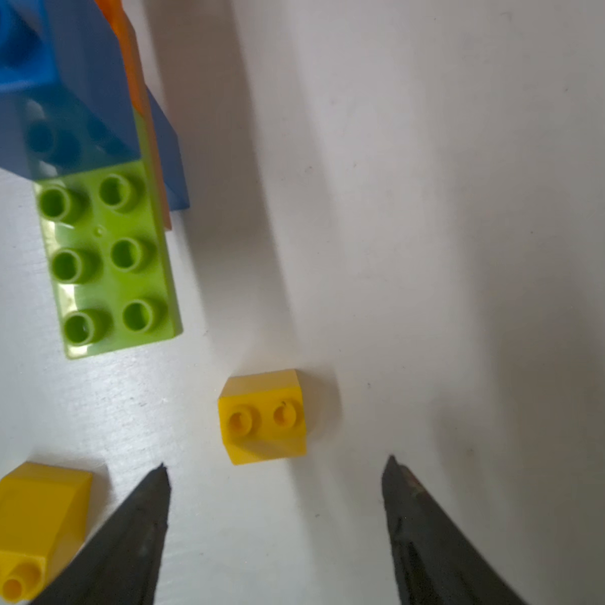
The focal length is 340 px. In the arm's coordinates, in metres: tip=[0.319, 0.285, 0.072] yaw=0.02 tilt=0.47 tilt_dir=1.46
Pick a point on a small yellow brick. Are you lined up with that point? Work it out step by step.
Small yellow brick: pixel (265, 417)
Going straight down, the gripper lands at: (263, 443)
Offset right in the picture ≈ 0.000 m
Offset up in the picture ≈ 0.010 m
Picture right, in the arm's axes = (cos(yaw), sin(yaw)) = (cos(0.02), sin(0.02)) = (1.000, 0.020)
Picture up, in the arm's axes = (-sin(yaw), cos(yaw)) = (-0.020, 1.000)
Move = offset right × picture right + offset up × picture up = 0.000 × (1.000, 0.020) + 0.010 × (-0.020, 1.000) = (0.000, 0.010) m
Goal = tip + move = (0.319, 0.285) + (0.000, 0.010) = (0.319, 0.295) m
Length of the move = √(0.000² + 0.010²) = 0.010 m
Lined up (within 0.02 m)? 0.010 < 0.02, so yes
